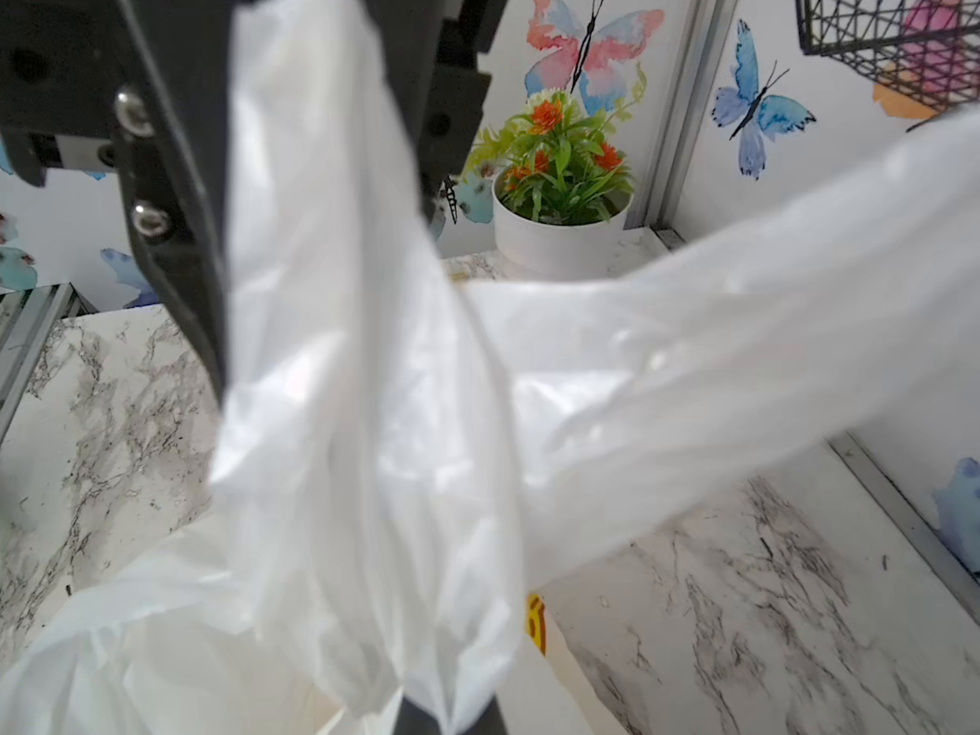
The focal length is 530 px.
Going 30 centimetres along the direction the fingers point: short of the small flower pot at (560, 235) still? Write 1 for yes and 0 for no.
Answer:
1
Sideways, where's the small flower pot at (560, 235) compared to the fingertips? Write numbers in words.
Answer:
Right: eleven centimetres.
